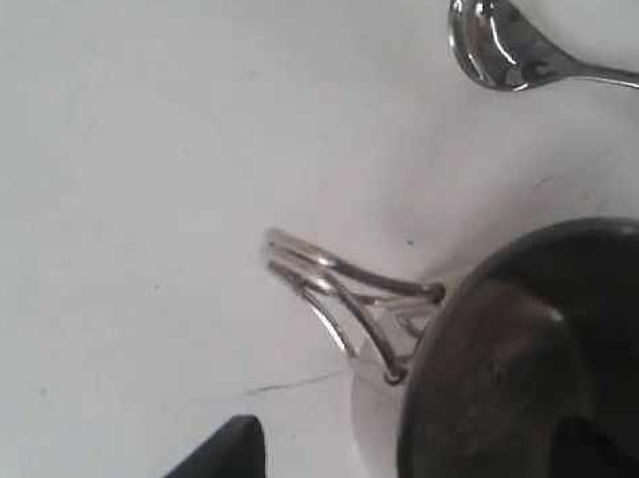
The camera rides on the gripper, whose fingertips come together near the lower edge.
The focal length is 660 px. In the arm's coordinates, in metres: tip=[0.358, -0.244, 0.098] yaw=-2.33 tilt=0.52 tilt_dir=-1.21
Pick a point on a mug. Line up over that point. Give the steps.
Mug: pixel (618, 344)
Where the gripper would land: (349, 427)
Error right in the image ≈ 0.067 m
Error up in the image ≈ 0.022 m
Image right, in the arm's axes = (cos(yaw), sin(yaw)) = (cos(-2.33), sin(-2.33)) = (-0.688, -0.725)
Image up, in the arm's axes = (-sin(yaw), cos(yaw)) = (0.725, -0.688)
Move = error right × image right + error up × image up = 0.067 × (-0.688, -0.725) + 0.022 × (0.725, -0.688) = (-0.030, -0.064) m
New position = tip + move = (0.358, -0.244) + (-0.030, -0.064) = (0.328, -0.308) m
Distance to move = √((-0.030)² + (-0.064)²) = 0.071 m
Already lined up (within 0.02 m)? 0.071 ≥ 0.02, so no
